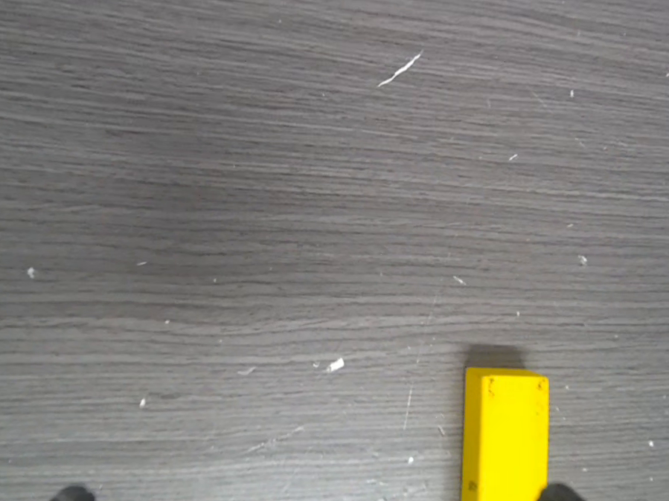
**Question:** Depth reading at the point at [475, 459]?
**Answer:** 19.8 cm.

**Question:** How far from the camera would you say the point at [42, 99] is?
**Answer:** 17.1 cm.

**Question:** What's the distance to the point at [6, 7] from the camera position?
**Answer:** 16.9 cm.

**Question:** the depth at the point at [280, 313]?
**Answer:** 19.1 cm.

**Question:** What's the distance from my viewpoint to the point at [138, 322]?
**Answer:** 17.7 cm.

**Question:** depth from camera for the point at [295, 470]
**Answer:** 19.0 cm.

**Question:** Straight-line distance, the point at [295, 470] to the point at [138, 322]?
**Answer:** 7.9 cm.

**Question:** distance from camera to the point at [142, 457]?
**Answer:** 17.5 cm.

